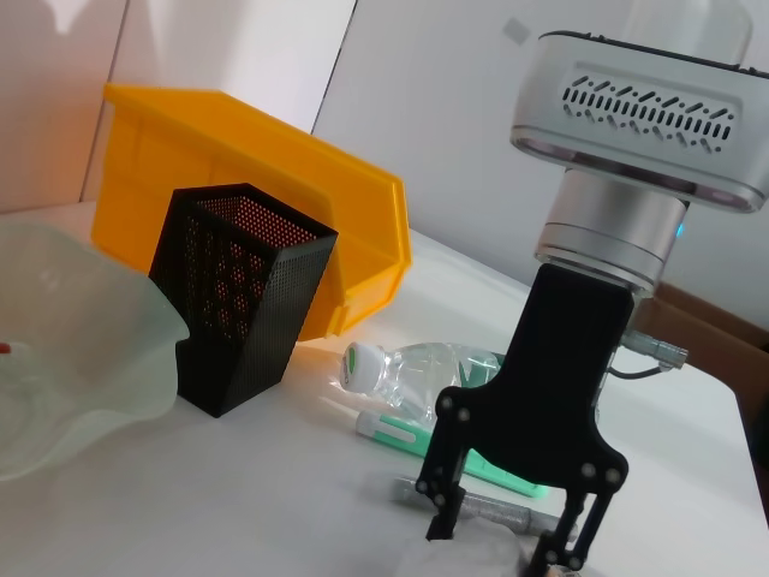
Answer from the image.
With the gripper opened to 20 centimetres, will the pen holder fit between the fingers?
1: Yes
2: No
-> 1
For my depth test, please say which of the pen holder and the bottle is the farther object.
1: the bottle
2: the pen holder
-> 1
